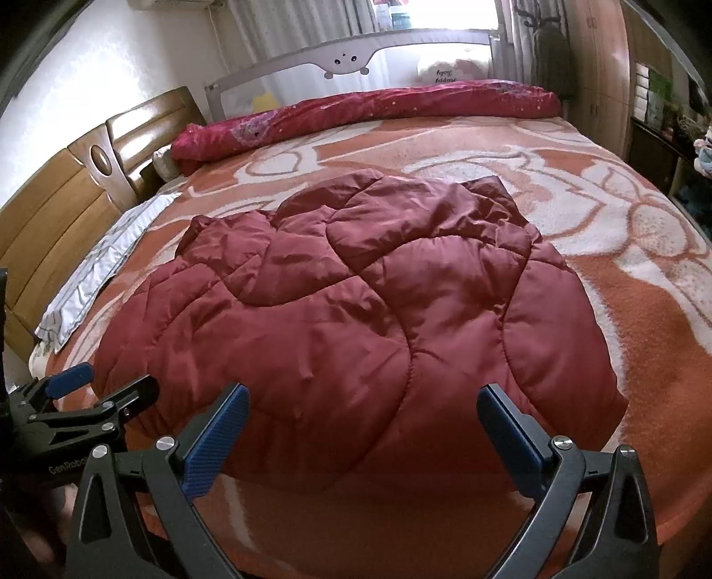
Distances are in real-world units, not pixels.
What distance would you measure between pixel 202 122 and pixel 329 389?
2.02 m

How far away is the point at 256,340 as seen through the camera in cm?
16.2

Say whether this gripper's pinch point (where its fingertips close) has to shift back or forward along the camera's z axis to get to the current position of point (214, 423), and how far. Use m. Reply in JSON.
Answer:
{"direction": "back", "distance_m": 0.049}

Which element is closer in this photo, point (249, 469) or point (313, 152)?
point (249, 469)

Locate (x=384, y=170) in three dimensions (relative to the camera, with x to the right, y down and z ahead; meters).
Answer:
(0.049, -0.284, 0.534)

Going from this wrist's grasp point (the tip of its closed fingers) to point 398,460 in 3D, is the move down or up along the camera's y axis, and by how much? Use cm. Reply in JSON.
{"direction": "down", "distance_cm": 4.0}

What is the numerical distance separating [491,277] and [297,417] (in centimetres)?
15.6

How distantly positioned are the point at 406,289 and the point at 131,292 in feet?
2.00

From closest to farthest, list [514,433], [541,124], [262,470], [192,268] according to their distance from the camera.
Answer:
[514,433] < [262,470] < [192,268] < [541,124]

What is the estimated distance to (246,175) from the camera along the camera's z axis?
0.73m

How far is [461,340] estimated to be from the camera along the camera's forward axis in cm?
14.6

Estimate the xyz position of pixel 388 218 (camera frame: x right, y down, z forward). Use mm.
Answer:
(23, -72, 224)

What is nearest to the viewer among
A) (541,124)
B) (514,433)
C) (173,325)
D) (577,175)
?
(514,433)

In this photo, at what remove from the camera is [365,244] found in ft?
0.67

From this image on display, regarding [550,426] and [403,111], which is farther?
[403,111]

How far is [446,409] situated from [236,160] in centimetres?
114.2

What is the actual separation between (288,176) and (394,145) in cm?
28.5

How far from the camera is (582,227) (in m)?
0.31

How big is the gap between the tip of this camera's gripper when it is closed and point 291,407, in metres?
0.04

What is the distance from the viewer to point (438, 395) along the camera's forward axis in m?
0.13

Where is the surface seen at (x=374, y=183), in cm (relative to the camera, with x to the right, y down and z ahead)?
(1.5, -12.9, 27.3)

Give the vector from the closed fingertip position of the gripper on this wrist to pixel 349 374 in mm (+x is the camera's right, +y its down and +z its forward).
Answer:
(-7, 0, 13)

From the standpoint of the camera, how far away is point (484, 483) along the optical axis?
0.11 metres

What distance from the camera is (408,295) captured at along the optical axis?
0.17 metres

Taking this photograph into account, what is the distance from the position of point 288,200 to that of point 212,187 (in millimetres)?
657

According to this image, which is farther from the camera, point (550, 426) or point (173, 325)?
point (173, 325)

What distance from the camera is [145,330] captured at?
0.20m
